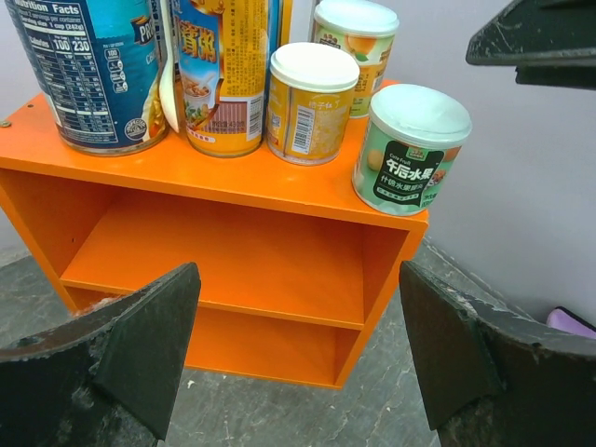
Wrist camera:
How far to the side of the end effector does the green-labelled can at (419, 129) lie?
Right 7.4 cm.
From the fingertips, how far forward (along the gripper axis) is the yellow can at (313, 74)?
15.6 cm.
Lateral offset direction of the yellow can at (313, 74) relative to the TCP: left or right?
Right.
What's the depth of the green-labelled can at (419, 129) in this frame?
22.2 cm.
